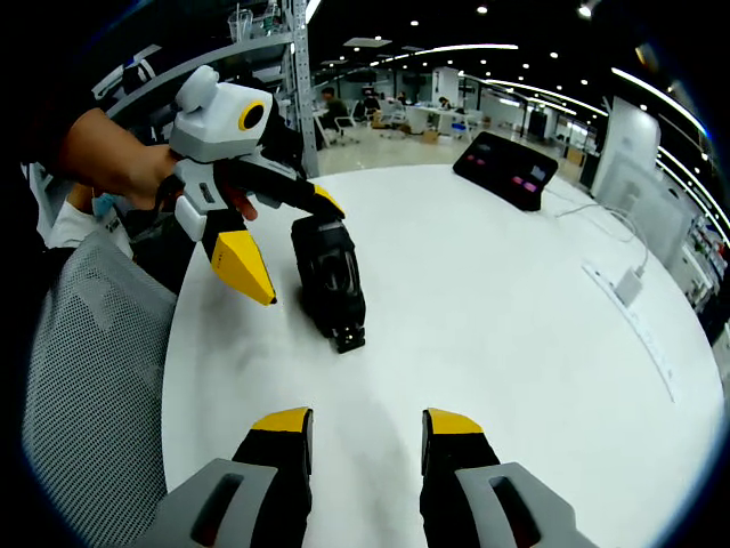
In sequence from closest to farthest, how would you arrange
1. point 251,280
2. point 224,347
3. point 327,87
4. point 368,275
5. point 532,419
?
point 251,280 → point 532,419 → point 224,347 → point 368,275 → point 327,87

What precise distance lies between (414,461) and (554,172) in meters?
0.52

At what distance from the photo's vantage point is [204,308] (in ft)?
0.79

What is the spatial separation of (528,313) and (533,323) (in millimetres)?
13

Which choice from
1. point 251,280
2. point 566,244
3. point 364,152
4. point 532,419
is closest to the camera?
point 251,280

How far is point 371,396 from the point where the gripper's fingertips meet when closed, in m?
0.05

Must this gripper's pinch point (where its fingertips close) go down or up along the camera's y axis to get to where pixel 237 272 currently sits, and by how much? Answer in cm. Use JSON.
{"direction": "up", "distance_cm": 7.1}

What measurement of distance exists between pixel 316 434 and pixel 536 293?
0.27 metres

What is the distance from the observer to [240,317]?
9.06 inches

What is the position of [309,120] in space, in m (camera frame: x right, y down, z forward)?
(-0.238, -0.692, 0.790)

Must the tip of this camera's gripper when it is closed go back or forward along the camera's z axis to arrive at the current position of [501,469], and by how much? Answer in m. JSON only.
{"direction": "back", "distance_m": 0.077}

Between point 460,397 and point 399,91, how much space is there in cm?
607.5

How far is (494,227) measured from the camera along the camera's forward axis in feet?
1.05

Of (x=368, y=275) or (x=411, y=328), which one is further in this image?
(x=368, y=275)

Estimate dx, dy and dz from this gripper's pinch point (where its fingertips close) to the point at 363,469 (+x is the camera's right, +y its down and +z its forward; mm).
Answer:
(-7, 61, 7)

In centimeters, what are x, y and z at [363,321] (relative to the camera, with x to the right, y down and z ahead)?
(-0.4, 2.6, 20.1)

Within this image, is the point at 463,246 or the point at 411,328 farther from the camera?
the point at 463,246

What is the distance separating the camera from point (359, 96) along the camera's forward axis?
4167 millimetres

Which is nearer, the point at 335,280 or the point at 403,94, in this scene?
the point at 335,280

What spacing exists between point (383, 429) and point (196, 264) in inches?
13.56

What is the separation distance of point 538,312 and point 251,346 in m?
0.30

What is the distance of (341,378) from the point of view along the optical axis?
0.18 meters

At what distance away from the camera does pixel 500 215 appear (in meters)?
0.35

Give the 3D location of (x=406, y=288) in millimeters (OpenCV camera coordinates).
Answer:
(40, -2, 248)

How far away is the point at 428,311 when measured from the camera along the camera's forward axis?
226mm

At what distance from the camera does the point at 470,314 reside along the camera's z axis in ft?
0.72

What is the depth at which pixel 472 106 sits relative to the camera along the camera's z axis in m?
3.80
